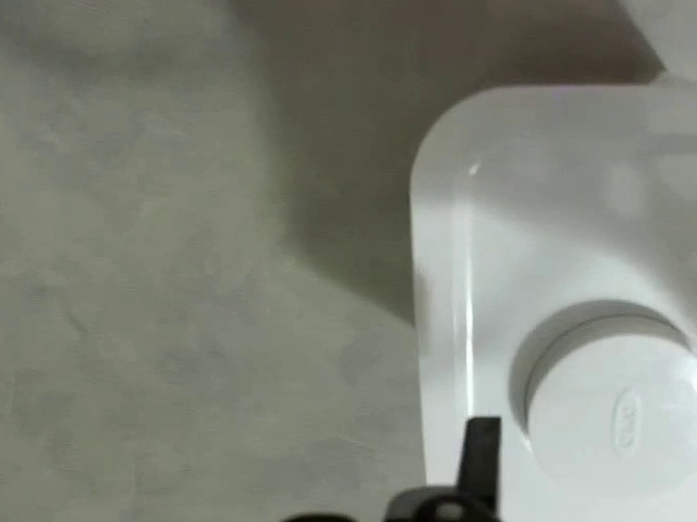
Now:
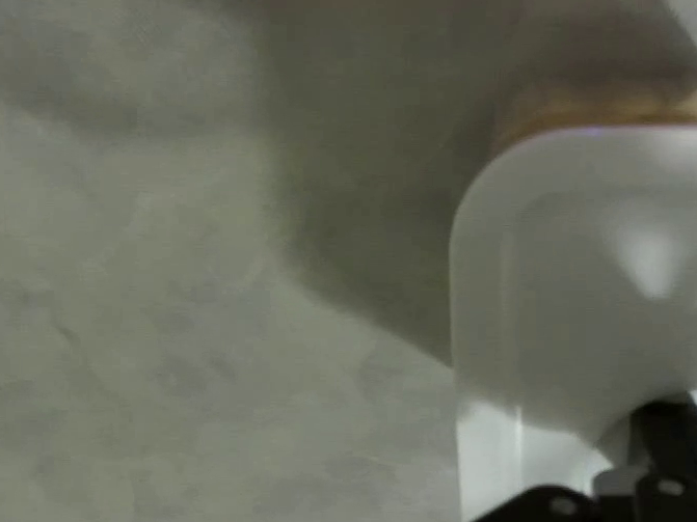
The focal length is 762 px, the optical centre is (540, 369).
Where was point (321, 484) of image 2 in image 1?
[307, 464]
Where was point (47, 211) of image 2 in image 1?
[62, 213]
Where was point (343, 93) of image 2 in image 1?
[325, 109]
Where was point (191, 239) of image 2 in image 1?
[190, 238]
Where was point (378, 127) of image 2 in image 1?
[356, 138]
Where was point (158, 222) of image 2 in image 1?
[161, 223]
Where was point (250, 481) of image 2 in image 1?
[242, 461]
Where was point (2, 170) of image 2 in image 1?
[23, 177]
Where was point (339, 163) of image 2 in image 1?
[322, 170]
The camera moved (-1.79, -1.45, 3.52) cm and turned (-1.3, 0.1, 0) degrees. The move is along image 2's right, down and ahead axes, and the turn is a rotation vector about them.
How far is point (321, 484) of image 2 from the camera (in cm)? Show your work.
Same point in image 1: (307, 464)
Lens distortion: small
With the camera's turn undone = (307, 464) rotated by (1.3, -0.1, 0) degrees = (306, 447)
Disparity in y = 447 - 484 = -37 px
Pixels from centre = 447 - 369 = 78 px
Depth = (focal length * move down - pixels from centre * move ahead) / disparity = (762 * (-1.45) - 78 * 3.52) / (-37) = (-1104.9 - 274.56) / (-37) = -1379.46 / (-37) = 37.3 cm
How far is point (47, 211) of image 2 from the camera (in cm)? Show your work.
Same point in image 1: (62, 213)
Lens distortion: small
With the camera's turn undone = (62, 213) rotated by (1.3, -0.1, 0) degrees = (58, 195)
Disparity in y = 195 - 211 = -16 px
Pixels from centre = 195 - 369 = -174 px
Depth = (focal length * move down - pixels from centre * move ahead) / disparity = (762 * (-1.45) - (-174) * 3.52) / (-16) = (-1104.9 - (-612.48)) / (-16) = -492.42 / (-16) = 30.8 cm
